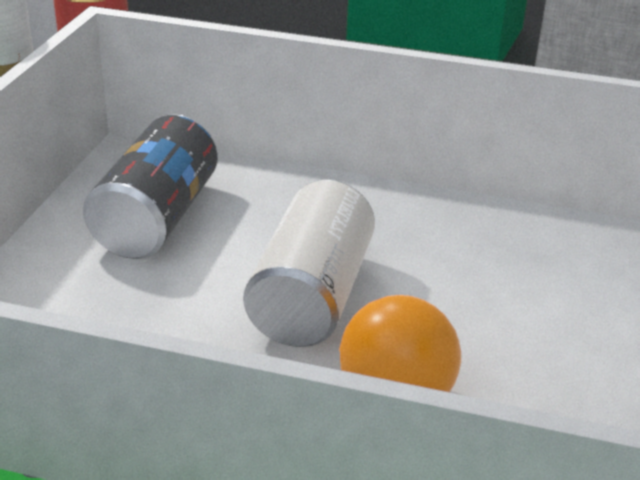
Report the point-to-point distance between the can @ <151, 187> and pixel <149, 215>. (Unit: centimetres) Digits only.
2.1

How far back from the lens is the can @ <151, 187> (centimetres)? Digits only.
71.4

How far back from the lens is pixel <191, 97> (centimetres)? Digits only.
85.8

Let me know the depth of pixel <44, 217>. (Unit: centimetres) Digits only.
78.5

Estimate the distance from the camera to pixel <60, 94>. (Unit: centimetres) Digits only.
79.9

depth from camera for pixel <145, 378>
(Unit: centimetres) Digits only.
49.7

How far apart are pixel <60, 94> and pixel <44, 217> in real space, point to point (centimetres)? Digits only.
10.3

How far is pixel <149, 215> from where the picture was taken (centimetres)? Digits only.
70.9

